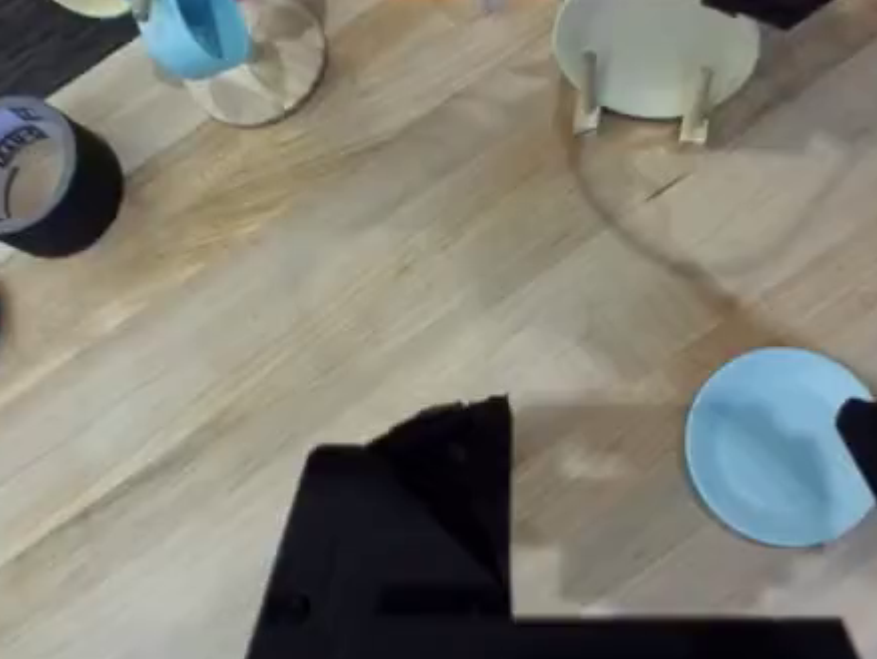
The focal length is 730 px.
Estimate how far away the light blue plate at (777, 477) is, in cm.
42.1
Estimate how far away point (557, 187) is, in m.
0.472
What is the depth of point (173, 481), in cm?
46.4
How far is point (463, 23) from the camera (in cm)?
49.8
